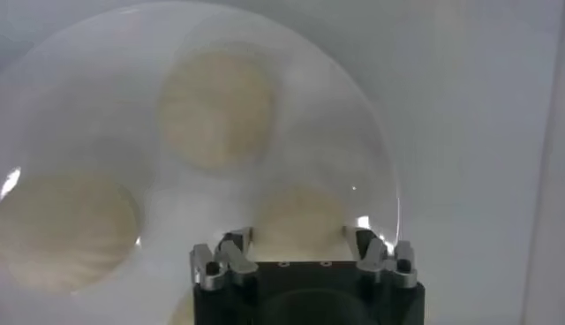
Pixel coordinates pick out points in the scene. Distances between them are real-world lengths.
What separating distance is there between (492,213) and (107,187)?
35.4 centimetres

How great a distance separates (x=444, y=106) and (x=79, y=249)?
0.326m

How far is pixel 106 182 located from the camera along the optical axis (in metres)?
0.209

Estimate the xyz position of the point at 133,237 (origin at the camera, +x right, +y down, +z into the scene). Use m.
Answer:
(-0.113, 0.052, 0.216)

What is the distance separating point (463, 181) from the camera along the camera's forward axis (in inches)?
11.22

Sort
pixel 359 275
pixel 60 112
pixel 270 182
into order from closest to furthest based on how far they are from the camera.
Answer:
pixel 359 275
pixel 60 112
pixel 270 182

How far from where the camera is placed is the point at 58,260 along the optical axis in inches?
7.81

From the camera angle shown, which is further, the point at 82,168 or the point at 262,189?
the point at 262,189

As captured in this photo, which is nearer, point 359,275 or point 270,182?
point 359,275

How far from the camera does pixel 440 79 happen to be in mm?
271

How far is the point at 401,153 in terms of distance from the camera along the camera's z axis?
265mm

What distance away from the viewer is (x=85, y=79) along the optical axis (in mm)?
199

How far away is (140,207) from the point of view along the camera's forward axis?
21.8cm

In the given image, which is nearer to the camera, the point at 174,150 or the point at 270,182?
the point at 174,150

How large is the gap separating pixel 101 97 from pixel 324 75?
166 mm

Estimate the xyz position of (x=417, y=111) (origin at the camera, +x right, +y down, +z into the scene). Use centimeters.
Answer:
(12.2, -5.2, 26.8)

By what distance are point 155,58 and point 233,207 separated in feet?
0.431

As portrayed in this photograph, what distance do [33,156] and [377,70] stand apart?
273 millimetres

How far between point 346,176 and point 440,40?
0.508 ft

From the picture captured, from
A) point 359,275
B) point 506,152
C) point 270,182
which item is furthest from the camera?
point 506,152

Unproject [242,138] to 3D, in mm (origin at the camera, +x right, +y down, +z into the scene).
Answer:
(-33, -23, 226)

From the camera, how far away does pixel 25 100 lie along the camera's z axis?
191 millimetres

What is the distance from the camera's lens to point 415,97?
0.267 m
